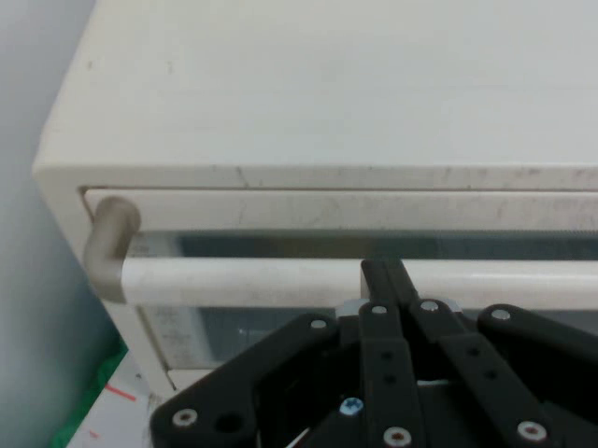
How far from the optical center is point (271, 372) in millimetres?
121

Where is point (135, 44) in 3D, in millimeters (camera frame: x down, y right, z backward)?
(-101, -93, -320)

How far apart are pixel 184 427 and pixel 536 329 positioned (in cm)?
8.6

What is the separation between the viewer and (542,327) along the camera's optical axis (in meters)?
0.140

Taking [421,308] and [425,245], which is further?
[425,245]

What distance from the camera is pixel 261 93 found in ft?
0.958

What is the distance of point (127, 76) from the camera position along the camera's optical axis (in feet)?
0.992

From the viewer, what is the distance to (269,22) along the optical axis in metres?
0.333

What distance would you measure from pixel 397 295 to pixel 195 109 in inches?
6.56

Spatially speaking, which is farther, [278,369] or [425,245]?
[425,245]

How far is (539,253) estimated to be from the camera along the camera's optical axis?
0.979ft

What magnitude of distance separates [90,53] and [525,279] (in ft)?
0.833

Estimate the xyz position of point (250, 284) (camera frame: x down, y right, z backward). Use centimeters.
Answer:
(2.7, -2.1, -24.7)

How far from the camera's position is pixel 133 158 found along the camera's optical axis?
0.265 meters

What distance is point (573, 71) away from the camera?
29.9 centimetres

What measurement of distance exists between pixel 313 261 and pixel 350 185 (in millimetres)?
42

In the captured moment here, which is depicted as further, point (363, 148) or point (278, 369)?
point (363, 148)

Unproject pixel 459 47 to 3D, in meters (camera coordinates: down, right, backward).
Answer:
(-0.098, 0.088, -0.315)

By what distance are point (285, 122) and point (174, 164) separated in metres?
0.058

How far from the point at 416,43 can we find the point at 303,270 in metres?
0.153

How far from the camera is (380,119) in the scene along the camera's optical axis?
0.279m
